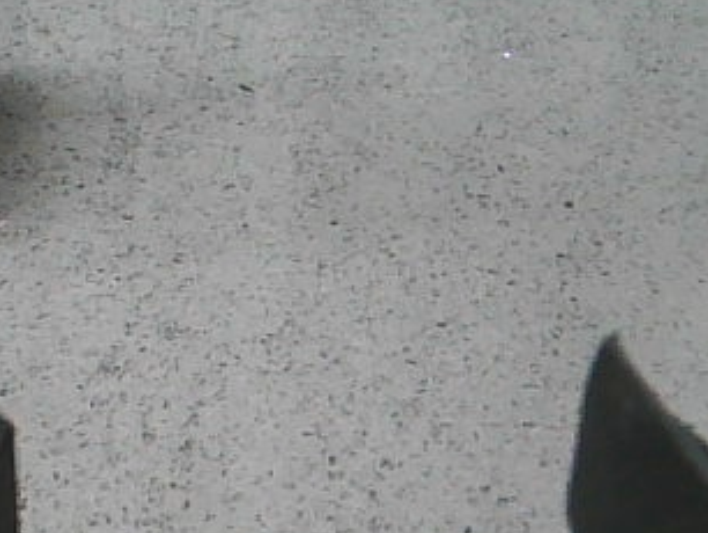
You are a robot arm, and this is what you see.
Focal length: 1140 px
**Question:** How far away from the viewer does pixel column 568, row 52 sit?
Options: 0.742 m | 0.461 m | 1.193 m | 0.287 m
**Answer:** 0.461 m

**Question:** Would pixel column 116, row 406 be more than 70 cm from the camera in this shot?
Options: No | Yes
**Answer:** No

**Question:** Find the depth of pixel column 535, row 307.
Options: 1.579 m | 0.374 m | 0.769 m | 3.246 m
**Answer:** 0.374 m

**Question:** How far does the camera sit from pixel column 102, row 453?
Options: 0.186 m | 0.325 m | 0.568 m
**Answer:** 0.325 m

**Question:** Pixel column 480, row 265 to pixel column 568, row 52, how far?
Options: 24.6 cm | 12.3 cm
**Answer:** 12.3 cm

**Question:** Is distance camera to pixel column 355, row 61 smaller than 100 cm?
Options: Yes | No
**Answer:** Yes

